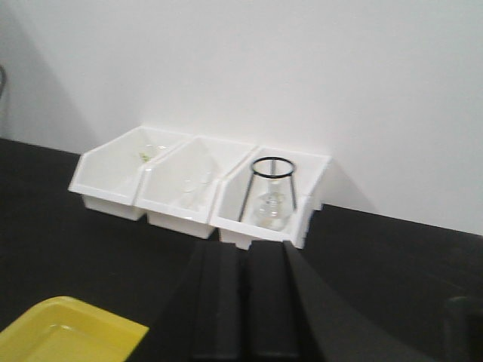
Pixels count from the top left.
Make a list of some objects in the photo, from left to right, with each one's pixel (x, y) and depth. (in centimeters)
1. yellow plastic tray: [63, 329], 51.6 cm
2. white plastic bin: [108, 176], 82.3 cm
3. white plastic bin: [178, 191], 80.1 cm
4. white plastic bin: [309, 173], 74.5 cm

